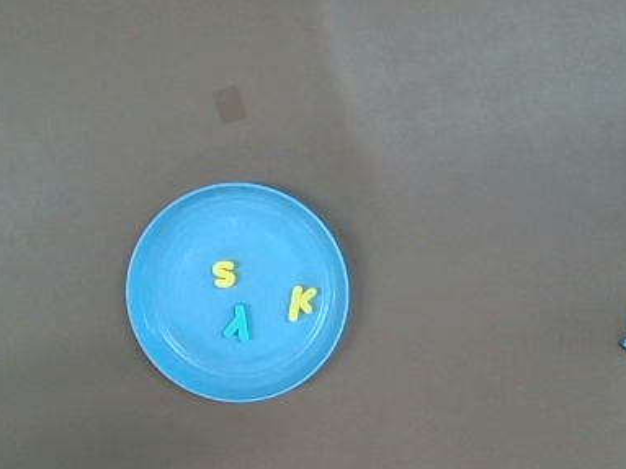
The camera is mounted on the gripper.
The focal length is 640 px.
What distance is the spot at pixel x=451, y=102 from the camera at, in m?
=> about 0.580 metres
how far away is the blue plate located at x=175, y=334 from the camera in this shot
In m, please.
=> about 0.578 metres
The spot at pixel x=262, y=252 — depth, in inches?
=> about 22.8 inches
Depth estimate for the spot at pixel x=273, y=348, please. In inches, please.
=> about 23.0 inches
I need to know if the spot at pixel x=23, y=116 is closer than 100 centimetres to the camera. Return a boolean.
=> true
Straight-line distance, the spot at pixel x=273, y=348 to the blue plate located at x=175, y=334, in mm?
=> about 91 millimetres
